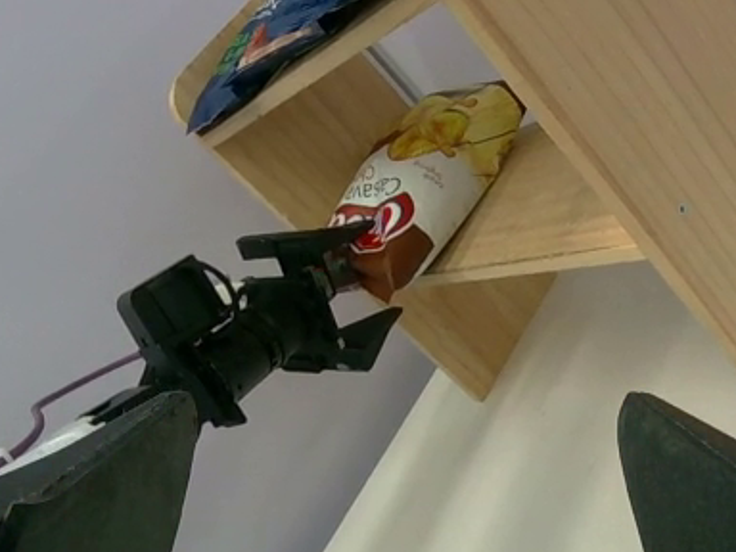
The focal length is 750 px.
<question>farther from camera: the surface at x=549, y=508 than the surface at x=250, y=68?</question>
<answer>yes</answer>
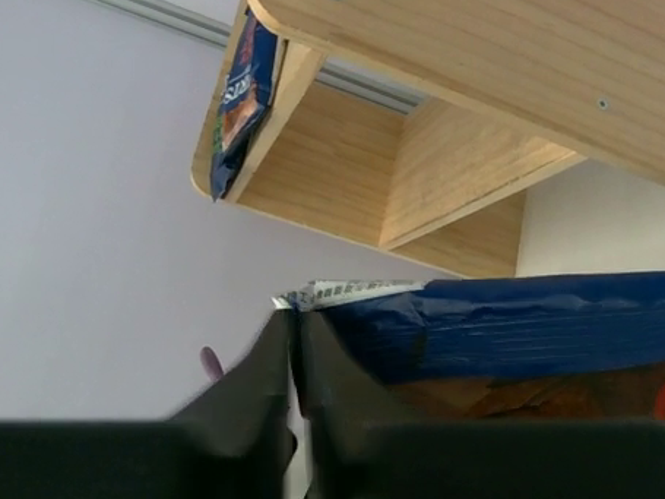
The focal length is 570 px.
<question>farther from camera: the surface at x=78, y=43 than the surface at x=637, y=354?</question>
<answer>yes</answer>
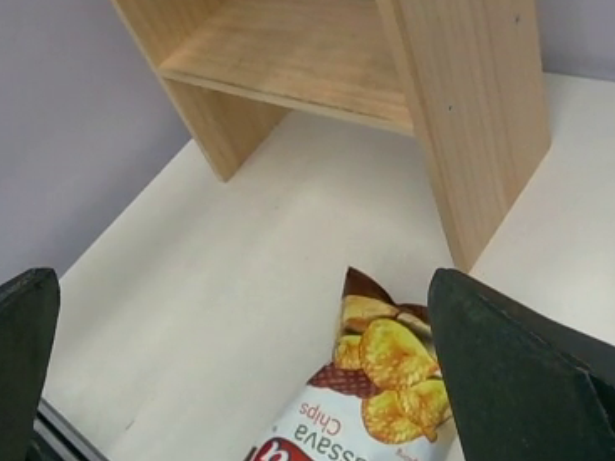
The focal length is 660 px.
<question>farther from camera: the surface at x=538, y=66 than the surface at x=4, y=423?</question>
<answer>yes</answer>
